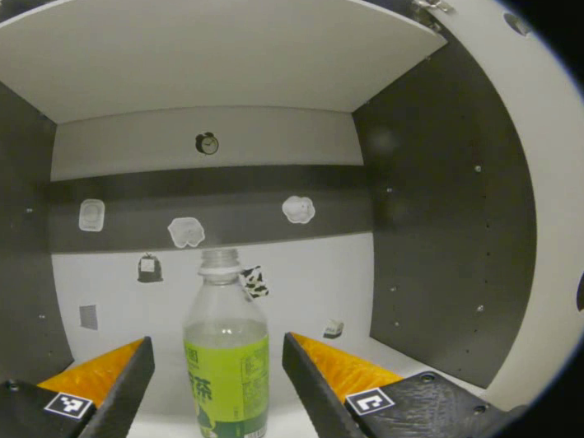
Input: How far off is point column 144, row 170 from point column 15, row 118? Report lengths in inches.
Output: 7.7 inches
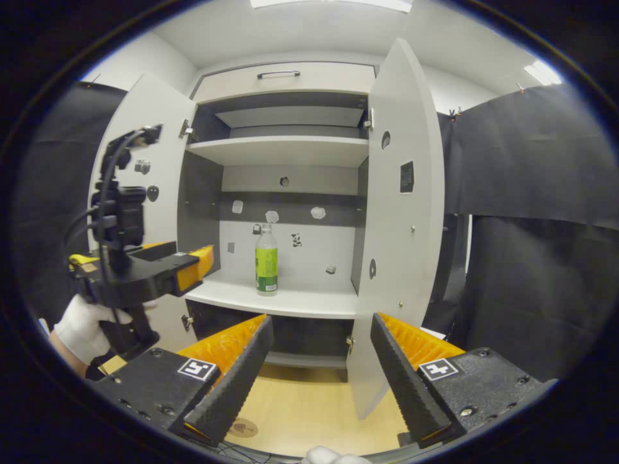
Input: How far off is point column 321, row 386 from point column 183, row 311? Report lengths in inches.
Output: 19.4 inches
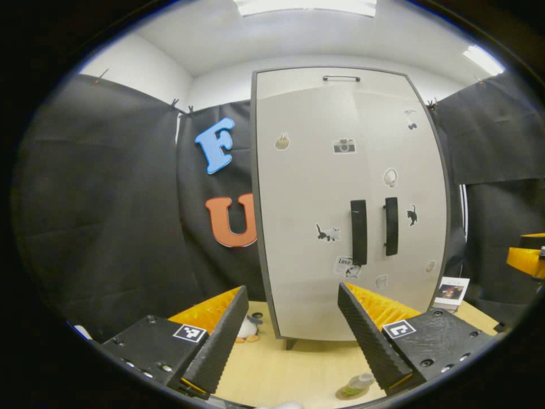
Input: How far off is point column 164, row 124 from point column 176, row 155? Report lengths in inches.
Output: 9.1 inches
